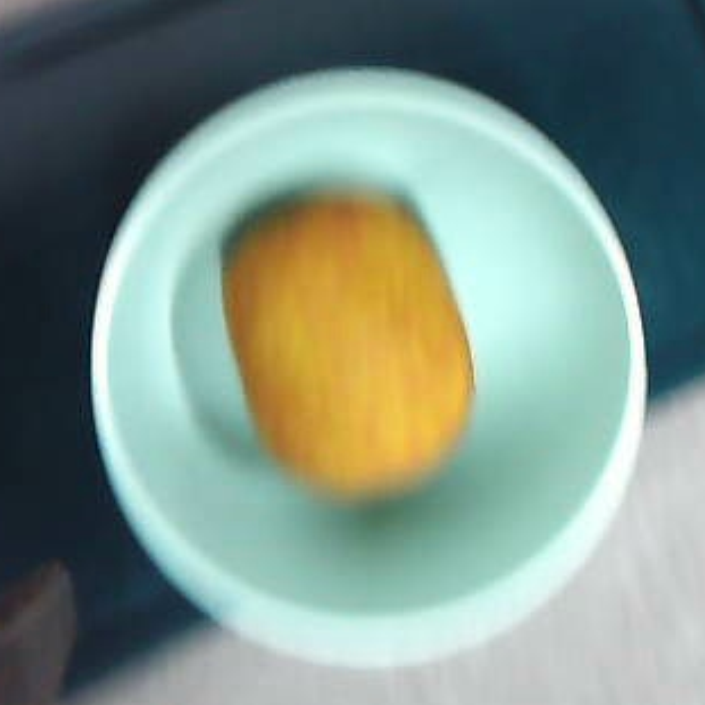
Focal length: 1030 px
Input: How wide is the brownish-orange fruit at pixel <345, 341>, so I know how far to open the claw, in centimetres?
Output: about 6 centimetres
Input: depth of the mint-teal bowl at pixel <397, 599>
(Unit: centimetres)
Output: about 24 centimetres
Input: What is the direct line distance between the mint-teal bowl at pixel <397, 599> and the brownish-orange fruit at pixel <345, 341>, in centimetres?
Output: about 6 centimetres
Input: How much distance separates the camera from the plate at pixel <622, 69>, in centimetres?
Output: about 30 centimetres
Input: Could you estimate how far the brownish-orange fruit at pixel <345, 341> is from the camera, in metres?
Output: about 0.24 metres
